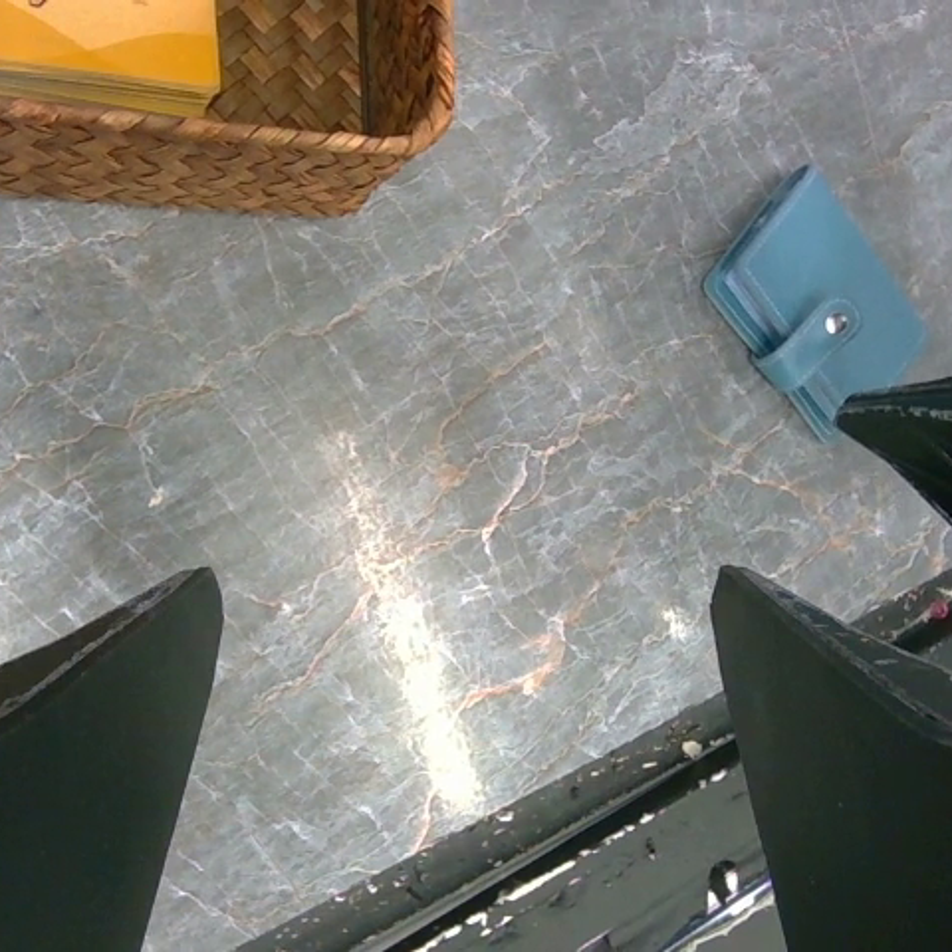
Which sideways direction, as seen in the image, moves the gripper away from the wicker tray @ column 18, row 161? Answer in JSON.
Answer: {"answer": "right"}
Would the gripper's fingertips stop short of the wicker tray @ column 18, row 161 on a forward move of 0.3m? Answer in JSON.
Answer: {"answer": false}
